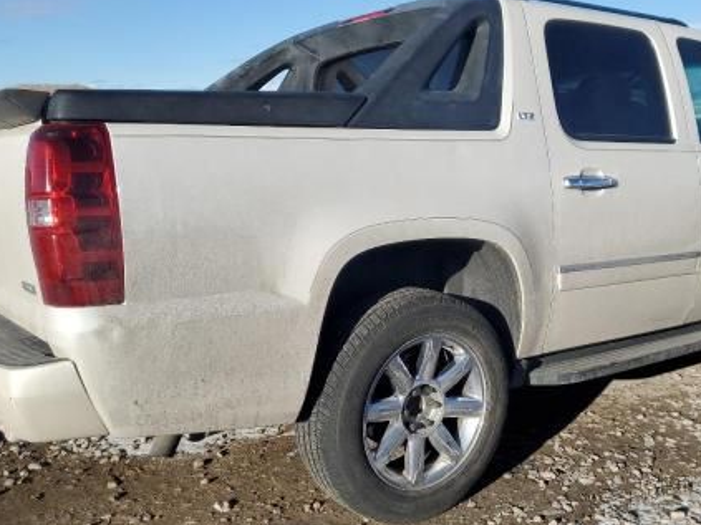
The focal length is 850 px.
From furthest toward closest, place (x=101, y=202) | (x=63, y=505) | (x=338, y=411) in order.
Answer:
(x=63, y=505)
(x=338, y=411)
(x=101, y=202)

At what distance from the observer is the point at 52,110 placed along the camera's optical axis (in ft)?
8.02

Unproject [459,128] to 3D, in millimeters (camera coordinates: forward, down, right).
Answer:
(3091, -492, 401)

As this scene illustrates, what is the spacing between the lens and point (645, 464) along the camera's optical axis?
3544 mm

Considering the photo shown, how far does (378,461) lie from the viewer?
9.78 ft

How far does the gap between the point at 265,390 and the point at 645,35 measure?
2.51 metres

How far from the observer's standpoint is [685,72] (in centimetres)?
398

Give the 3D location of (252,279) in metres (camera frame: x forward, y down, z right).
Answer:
(2.63, 0.05, -0.30)

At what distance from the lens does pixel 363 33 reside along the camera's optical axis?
13.0 ft

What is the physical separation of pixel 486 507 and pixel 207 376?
1.26 meters

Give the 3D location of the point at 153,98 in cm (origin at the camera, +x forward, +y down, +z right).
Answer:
(251, -47, -57)

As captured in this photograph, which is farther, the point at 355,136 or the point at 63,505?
the point at 63,505

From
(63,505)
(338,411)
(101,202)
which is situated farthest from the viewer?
(63,505)

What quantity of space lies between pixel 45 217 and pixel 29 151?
20 centimetres

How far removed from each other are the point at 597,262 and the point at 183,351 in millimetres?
1739

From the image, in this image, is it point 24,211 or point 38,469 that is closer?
point 24,211

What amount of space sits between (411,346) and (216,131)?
1.04m

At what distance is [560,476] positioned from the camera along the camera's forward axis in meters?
3.46

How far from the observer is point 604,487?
11.0 ft

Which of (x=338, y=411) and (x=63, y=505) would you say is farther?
(x=63, y=505)

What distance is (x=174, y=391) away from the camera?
261 centimetres

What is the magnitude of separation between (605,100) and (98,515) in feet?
8.79

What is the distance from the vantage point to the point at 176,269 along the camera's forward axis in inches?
99.1
